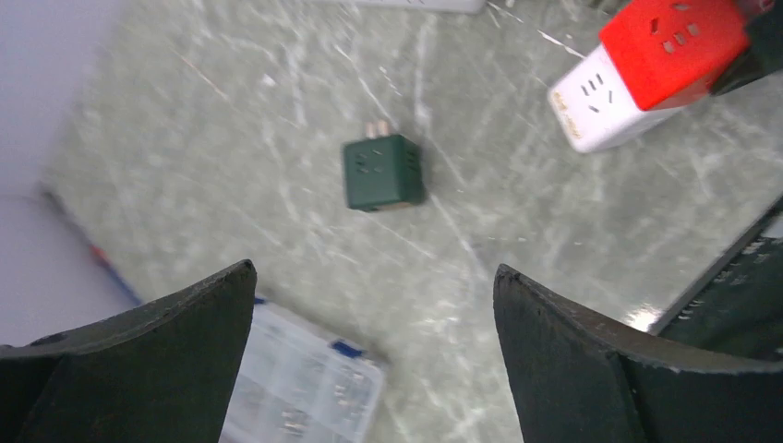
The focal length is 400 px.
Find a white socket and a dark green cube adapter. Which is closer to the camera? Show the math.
White socket: pixel (602, 119), depth ≈ 26.1 cm
Dark green cube adapter: pixel (381, 161), depth ≈ 32.9 cm
Depths: 26.1 < 32.9
Closer: white socket
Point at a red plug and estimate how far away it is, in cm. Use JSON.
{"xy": [672, 41], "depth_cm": 20.8}
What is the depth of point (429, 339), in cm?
37.1
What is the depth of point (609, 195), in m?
0.320
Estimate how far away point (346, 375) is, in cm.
35.7
